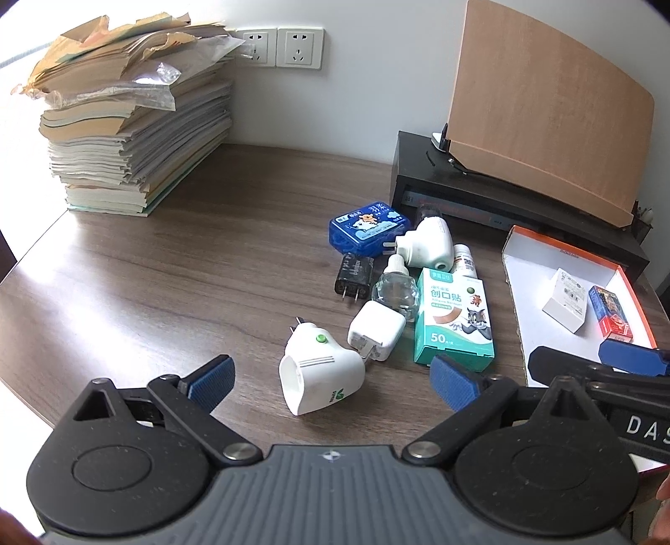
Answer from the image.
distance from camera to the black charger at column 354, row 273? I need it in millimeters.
~316 mm
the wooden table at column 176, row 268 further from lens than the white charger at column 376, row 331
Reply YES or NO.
YES
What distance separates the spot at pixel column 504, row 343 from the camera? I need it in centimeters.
~29 cm
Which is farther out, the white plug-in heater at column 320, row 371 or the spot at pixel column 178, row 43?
The spot at pixel column 178, row 43
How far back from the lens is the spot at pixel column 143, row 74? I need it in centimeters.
~24 cm
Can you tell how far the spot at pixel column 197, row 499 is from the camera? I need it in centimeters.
~4 cm
